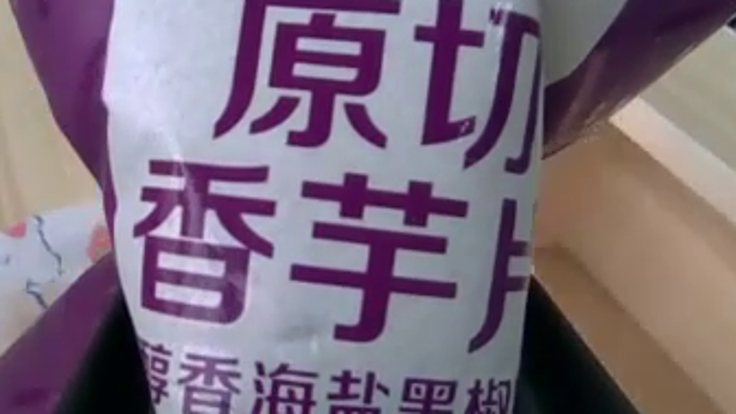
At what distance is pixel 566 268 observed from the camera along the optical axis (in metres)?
0.53

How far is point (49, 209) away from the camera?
0.43 meters

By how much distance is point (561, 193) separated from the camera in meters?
0.48

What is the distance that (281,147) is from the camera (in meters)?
0.07

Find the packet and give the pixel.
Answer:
(325,191)

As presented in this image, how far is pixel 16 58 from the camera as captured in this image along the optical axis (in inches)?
21.45
